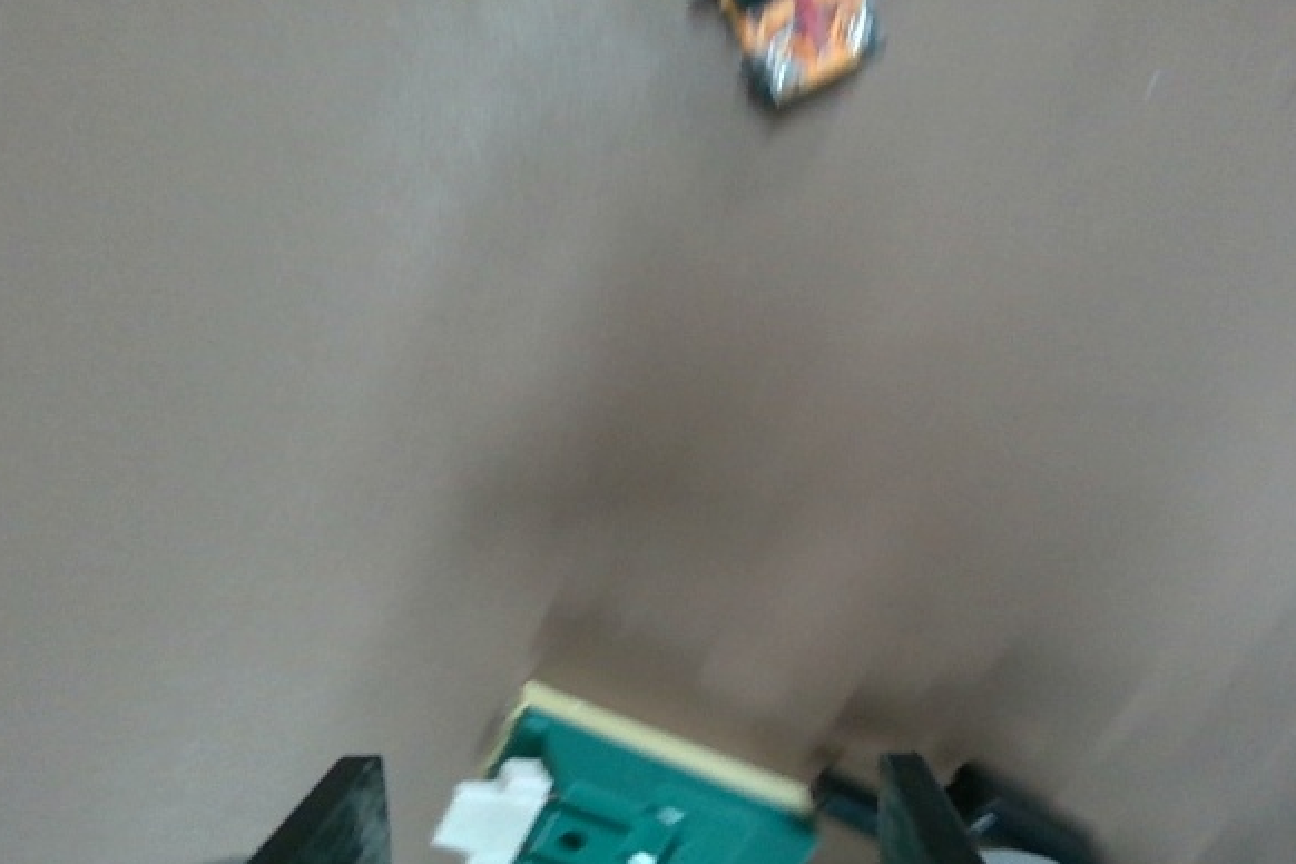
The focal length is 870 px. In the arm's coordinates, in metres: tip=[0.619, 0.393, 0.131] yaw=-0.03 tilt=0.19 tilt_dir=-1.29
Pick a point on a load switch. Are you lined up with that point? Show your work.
Load switch: at (660, 822)
Where the gripper would land: (629, 533)
Gap right in the image ≈ 0.008 m
Gap up in the image ≈ -0.095 m
Image right, in the arm's axes = (cos(yaw), sin(yaw)) = (cos(-0.03), sin(-0.03)) = (1.000, -0.030)
Image up, in the arm's axes = (-sin(yaw), cos(yaw)) = (0.030, 1.000)
Move = gap right × image right + gap up × image up = 0.008 × (1.000, -0.030) + (-0.095) × (0.030, 1.000) = (0.005, -0.095) m
Target = tip + move = (0.619, 0.393) + (0.005, -0.095) = (0.624, 0.298) m
Distance to move = √(0.005² + (-0.095)²) = 0.095 m
Lined up (within 0.02 m)? 0.095 ≥ 0.02, so no
